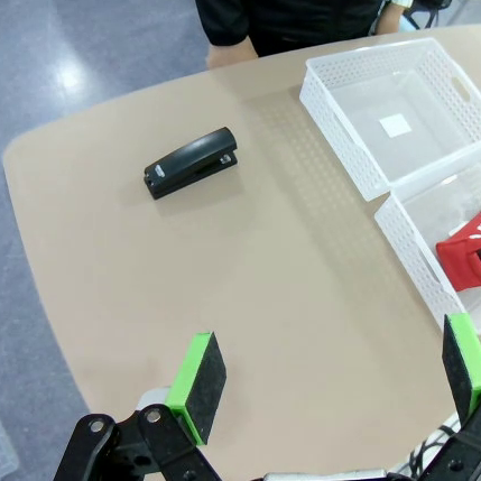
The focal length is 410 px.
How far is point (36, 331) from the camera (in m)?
1.114
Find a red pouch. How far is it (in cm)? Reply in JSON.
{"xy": [473, 257], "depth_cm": 48.0}
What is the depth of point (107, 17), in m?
1.686
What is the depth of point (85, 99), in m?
1.489
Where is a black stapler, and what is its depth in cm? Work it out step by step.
Pixel: (209, 155)
Endpoints: (145, 183), (235, 142)
Span in pixels = sqrt((235 - 145)^2 + (183 - 142)^2) = 99 px
True span ≈ 11.7 cm
Distance from the camera = focal length * true span / span in pixels = 410 * 11.7 / 99 = 48.5 cm
